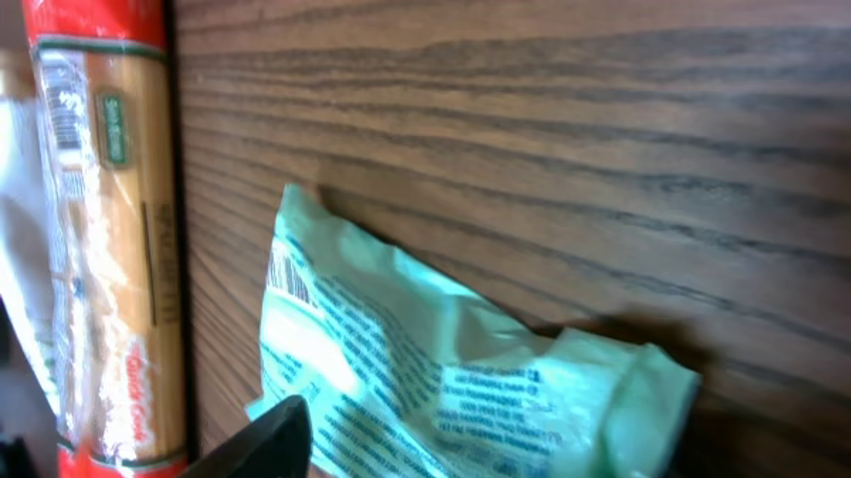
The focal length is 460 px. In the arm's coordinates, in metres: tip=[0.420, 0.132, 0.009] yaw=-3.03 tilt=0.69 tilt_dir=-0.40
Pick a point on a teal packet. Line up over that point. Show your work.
Teal packet: at (474, 416)
Going straight down, the gripper lands at: (448, 422)
Error right in the image ≈ 0.008 m
Error up in the image ≈ 0.005 m
Image right, in the arm's axes = (cos(yaw), sin(yaw)) = (cos(-3.03), sin(-3.03)) = (-0.994, -0.111)
Image up, in the arm's axes = (-sin(yaw), cos(yaw)) = (0.111, -0.994)
Move = error right · image right + error up · image up = 0.008 · (-0.994, -0.111) + 0.005 · (0.111, -0.994) = (-0.007, -0.006) m
Target = tip + move = (0.420, 0.132) + (-0.007, -0.006) = (0.413, 0.126) m
Length of the move = √((-0.007)² + (-0.006)²) = 0.009 m
Lined up before the move (within 0.02 m)? 0.009 < 0.02, so yes
